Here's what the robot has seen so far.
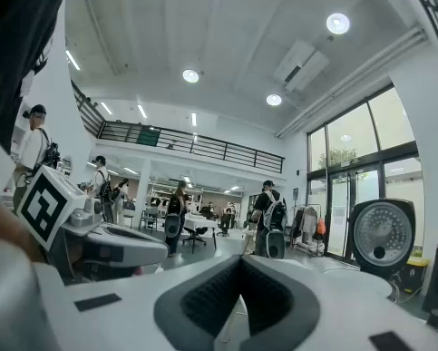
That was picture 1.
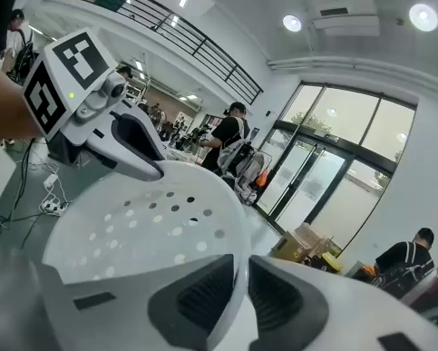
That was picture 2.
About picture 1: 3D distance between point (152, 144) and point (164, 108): 1.99 m
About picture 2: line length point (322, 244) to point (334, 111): 3.32 m
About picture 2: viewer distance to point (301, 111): 3.47 m
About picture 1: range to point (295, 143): 5.07 m
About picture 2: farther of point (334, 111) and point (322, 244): point (334, 111)
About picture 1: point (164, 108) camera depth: 5.71 m
